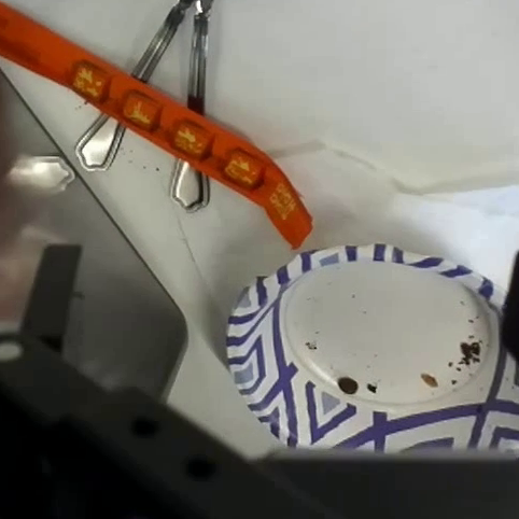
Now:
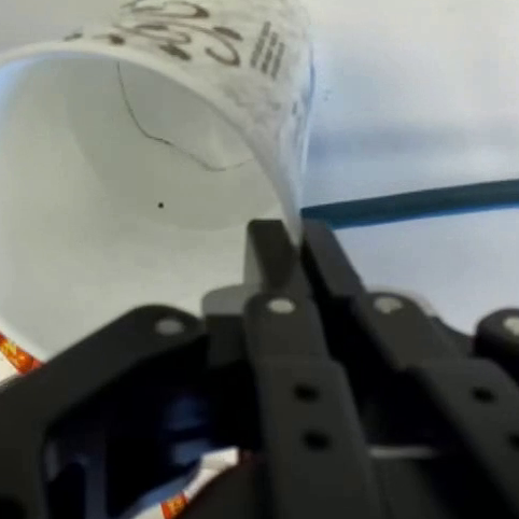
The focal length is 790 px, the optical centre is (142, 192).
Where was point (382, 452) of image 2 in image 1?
on the gripper
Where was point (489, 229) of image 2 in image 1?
out of view
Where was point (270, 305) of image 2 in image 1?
on the gripper
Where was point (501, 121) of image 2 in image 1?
out of view
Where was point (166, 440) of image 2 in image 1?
on the gripper
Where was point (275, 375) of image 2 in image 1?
on the gripper
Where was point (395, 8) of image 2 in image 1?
out of view
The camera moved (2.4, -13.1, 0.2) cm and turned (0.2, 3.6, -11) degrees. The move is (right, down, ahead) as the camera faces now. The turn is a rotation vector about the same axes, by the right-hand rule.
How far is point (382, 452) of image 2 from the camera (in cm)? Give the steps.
Match in image 1: it moves with the camera, so can't triangulate
Estimated depth ≈ 9.8 cm
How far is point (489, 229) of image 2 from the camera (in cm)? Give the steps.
Match in image 1: out of view, so can't triangulate
Estimated depth ≈ 26.0 cm
